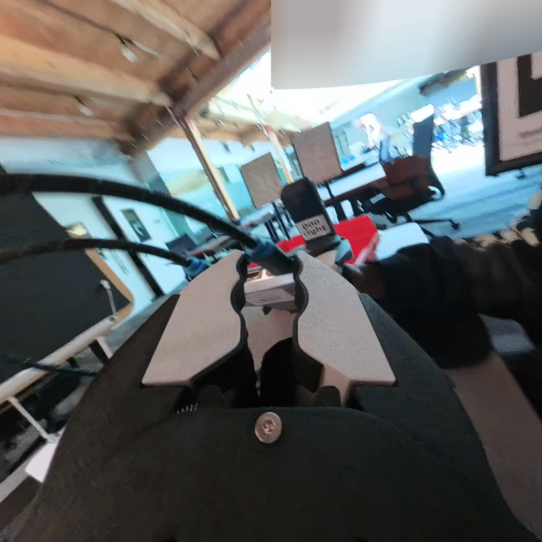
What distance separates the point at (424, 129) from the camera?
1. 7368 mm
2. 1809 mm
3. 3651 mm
2.
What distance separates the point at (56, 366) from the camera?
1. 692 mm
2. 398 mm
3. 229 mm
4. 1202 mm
2.
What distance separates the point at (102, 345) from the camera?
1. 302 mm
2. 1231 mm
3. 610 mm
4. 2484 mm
2.
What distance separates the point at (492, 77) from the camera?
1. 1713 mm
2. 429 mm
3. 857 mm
2.
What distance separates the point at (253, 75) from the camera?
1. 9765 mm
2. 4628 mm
2.
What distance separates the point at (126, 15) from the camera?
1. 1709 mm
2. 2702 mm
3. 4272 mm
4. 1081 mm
2.
